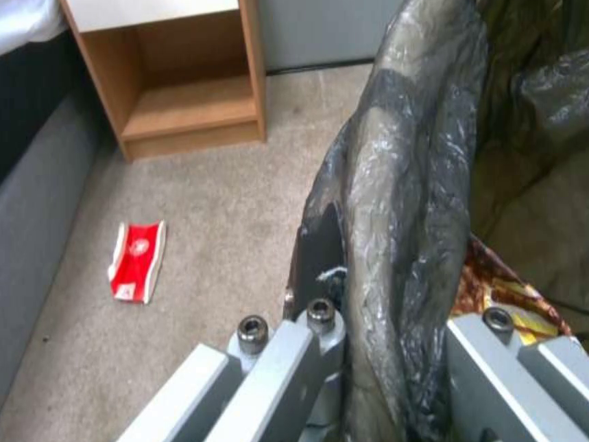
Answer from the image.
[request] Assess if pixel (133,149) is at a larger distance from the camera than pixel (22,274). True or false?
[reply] True.
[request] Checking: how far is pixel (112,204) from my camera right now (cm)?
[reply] 85.0
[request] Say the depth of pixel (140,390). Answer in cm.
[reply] 56.3
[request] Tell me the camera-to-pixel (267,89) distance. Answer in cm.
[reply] 110.1
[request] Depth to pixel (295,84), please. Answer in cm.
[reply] 110.3
